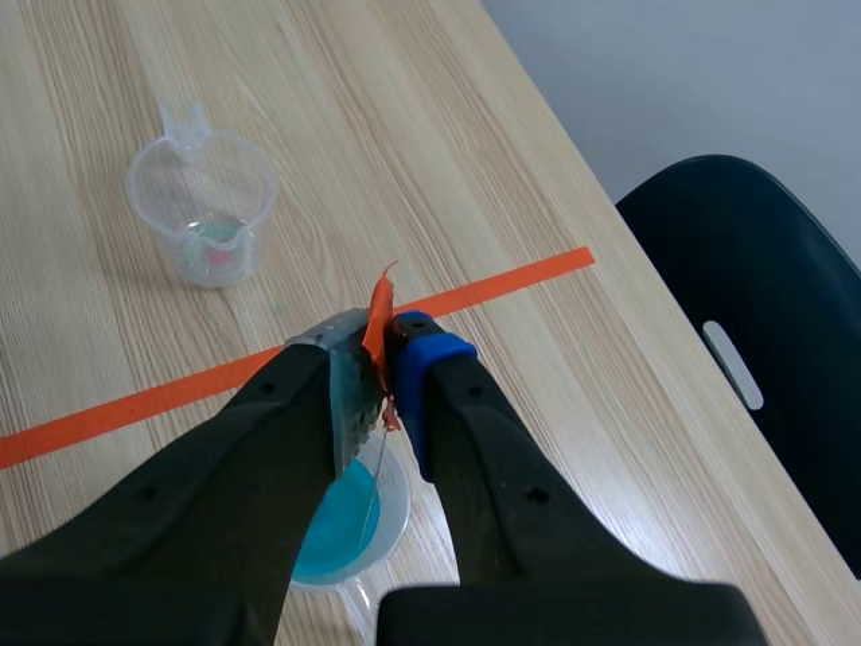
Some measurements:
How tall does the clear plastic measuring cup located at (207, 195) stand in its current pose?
3.5 inches.
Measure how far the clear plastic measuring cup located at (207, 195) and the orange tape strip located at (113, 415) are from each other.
7.5 inches.
